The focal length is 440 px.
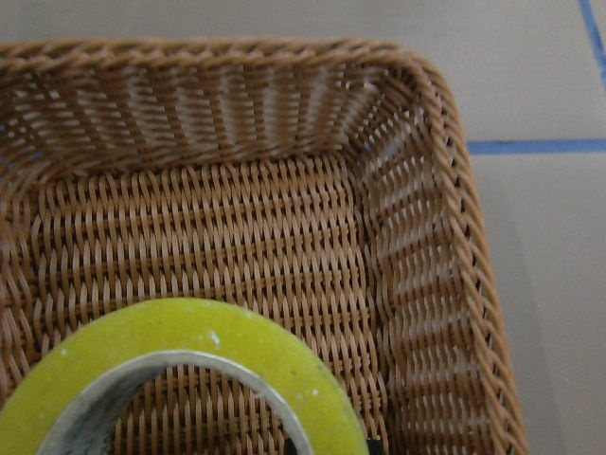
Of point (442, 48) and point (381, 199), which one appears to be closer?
point (381, 199)

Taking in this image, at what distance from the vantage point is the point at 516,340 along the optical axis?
0.260m

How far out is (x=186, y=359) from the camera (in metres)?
0.117

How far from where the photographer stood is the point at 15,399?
115 mm

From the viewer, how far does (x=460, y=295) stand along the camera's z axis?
194mm

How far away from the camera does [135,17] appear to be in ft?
0.870

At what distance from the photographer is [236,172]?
0.242 metres

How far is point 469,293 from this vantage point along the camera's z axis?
18.9cm

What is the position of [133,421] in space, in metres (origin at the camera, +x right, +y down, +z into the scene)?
(-0.079, 0.089, 0.205)

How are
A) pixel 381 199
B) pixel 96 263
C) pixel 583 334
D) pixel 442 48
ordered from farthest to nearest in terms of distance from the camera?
pixel 442 48, pixel 583 334, pixel 381 199, pixel 96 263

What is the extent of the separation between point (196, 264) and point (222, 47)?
0.347ft

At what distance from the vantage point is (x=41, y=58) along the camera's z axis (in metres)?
0.182

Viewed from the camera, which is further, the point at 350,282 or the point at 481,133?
the point at 481,133

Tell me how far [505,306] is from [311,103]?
0.542 ft

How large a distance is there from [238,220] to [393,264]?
3.35 inches

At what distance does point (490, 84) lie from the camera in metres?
0.299

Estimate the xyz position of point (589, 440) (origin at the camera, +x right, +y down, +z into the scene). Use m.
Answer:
(0.166, 0.122, 0.254)

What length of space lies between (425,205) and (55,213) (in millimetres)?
183

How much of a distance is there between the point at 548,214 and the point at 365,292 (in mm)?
141

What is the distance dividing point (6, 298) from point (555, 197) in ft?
1.043

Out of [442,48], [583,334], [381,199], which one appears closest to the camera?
[381,199]

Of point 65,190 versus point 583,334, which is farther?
point 583,334

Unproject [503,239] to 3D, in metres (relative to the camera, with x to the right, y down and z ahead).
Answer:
(0.124, 0.006, 0.274)
